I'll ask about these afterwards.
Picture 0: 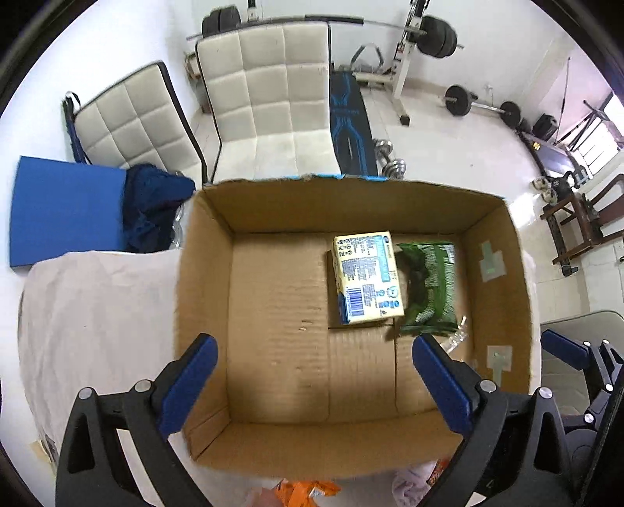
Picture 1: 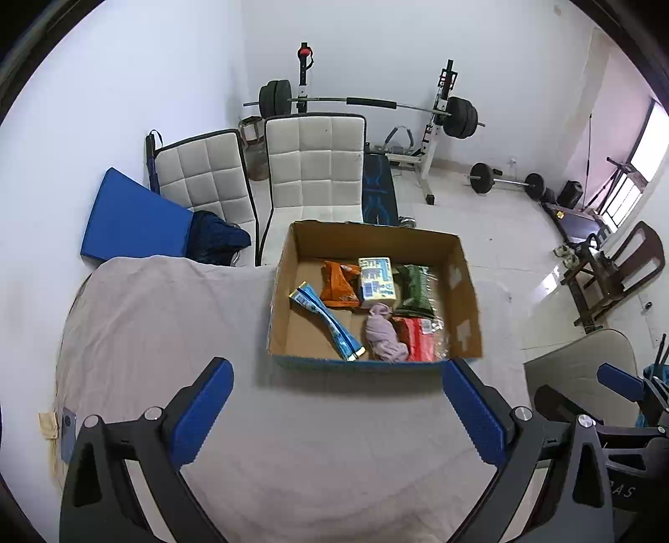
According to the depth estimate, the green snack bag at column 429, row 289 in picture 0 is 23.5 centimetres from the camera.
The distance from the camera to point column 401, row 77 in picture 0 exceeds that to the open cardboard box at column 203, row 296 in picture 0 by 101.4 centimetres.
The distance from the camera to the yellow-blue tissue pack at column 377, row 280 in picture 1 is 47.1 centimetres.
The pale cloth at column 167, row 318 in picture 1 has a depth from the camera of 45.1 centimetres.
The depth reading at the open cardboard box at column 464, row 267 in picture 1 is 43.3 centimetres.
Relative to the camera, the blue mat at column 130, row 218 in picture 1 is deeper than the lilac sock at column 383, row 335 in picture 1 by 17.5 centimetres.
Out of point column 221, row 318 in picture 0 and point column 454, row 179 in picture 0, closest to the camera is point column 221, row 318 in picture 0.
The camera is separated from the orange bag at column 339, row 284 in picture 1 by 46.5 centimetres.
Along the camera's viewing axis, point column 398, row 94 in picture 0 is 136.3 centimetres out.
